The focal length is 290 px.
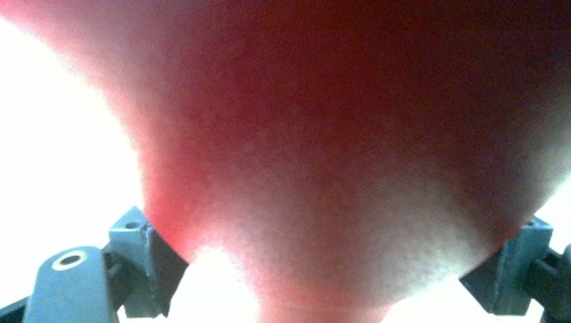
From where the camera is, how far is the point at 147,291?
0.073 m

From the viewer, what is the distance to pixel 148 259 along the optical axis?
2.75 inches
